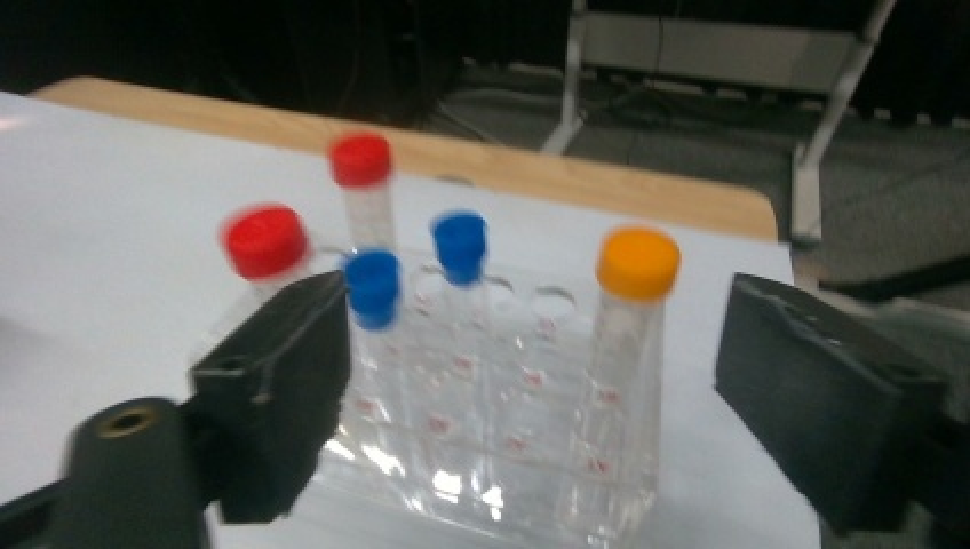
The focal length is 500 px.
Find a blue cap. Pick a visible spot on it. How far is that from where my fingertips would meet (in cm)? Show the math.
Where the fingertips would meet: at (523, 302), depth ≈ 11.2 cm
Blue cap: at (456, 227), depth ≈ 14.7 cm
Forward = object depth − fingertip depth = 14.7 − 11.2 = 3.5 cm
Right of the fingertips ≈ -1.7 cm
Down from the fingertips ≈ -2.0 cm
Distance = √(forward² + right² + down²) = √(3.5² + (-1.7)² + (-2.0)²) = 4.4 cm
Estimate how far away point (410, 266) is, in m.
0.203
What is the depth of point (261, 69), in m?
1.489
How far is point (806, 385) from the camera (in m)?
0.074
